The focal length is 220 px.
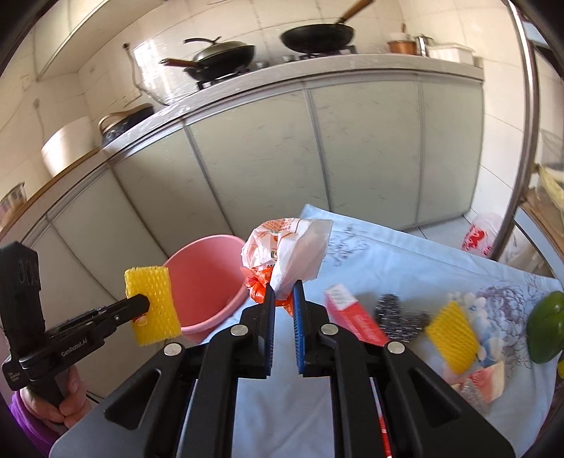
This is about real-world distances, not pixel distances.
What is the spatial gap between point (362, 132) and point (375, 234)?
458mm

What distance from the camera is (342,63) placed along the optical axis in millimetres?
470

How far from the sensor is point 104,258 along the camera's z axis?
0.567 m

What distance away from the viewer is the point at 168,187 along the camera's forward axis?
28.53 inches

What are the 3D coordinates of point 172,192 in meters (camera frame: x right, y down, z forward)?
(-0.419, -0.152, 0.740)

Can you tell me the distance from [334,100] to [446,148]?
500 millimetres

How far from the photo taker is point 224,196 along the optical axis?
2.509 feet

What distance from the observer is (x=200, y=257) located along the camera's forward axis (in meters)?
0.458

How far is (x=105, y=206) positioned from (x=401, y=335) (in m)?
0.909

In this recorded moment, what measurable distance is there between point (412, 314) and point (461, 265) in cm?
13.5

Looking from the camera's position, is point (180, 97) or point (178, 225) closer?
point (178, 225)

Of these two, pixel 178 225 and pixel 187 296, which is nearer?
pixel 187 296

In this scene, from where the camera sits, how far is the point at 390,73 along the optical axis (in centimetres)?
48.3

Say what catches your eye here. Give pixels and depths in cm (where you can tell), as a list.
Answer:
- steel scourer [397,317]: 19.2 cm
- crumpled orange-and-white plastic bag [282,257]: 13.1 cm
- green pepper [546,326]
- blue floral tablecloth [405,261]: 27.6 cm
- red carton [353,317]: 21.0 cm

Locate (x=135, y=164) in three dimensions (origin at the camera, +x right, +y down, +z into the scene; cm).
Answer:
(-55.3, -25.8, 65.1)

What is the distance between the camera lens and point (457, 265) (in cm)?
23.6

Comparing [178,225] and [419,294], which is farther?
[178,225]

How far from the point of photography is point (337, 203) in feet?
2.610
